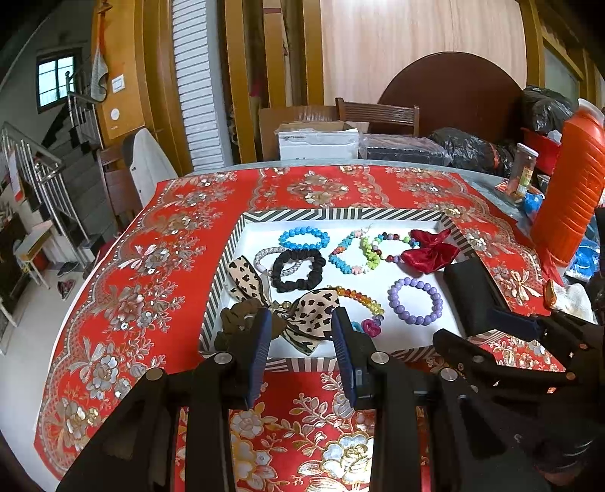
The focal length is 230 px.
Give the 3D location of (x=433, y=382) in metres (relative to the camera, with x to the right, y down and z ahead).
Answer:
(0.045, 0.044, 0.062)

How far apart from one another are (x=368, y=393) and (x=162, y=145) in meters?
1.278

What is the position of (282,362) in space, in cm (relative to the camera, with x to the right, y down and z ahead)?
(-1.7, 8.8, 17.5)

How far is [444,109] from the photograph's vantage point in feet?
2.908

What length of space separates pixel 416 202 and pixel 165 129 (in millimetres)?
1164

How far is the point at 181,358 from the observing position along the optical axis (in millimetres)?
206

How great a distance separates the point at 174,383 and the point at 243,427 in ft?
0.456

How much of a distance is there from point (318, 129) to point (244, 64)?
0.509m

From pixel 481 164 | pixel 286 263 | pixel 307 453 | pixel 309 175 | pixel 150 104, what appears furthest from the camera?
pixel 150 104

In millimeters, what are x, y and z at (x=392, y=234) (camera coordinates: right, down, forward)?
(136, -30, 335)

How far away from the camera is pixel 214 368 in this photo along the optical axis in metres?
0.070

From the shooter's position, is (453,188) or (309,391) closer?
(309,391)

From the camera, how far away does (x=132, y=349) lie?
207mm

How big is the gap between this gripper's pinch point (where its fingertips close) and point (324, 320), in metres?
0.078

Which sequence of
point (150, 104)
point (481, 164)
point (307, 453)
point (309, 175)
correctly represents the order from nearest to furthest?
point (307, 453), point (309, 175), point (481, 164), point (150, 104)

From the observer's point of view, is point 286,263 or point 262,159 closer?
point 286,263

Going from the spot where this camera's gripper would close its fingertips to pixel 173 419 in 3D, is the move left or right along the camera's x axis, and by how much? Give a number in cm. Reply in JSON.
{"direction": "left", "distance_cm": 4.3}

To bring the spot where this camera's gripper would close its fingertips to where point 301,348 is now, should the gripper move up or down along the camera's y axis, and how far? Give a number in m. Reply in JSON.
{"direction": "down", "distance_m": 0.054}

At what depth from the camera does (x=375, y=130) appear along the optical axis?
3.503ft

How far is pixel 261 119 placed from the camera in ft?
3.042

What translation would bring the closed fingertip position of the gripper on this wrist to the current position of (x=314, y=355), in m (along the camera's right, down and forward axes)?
(0.011, 0.063, 0.078)

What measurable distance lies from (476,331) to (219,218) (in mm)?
437

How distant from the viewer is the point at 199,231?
38.4 centimetres

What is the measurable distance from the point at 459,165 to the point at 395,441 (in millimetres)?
972

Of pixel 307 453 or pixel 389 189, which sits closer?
pixel 307 453

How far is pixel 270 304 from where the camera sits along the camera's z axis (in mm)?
233

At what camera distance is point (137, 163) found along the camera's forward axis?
86.3cm
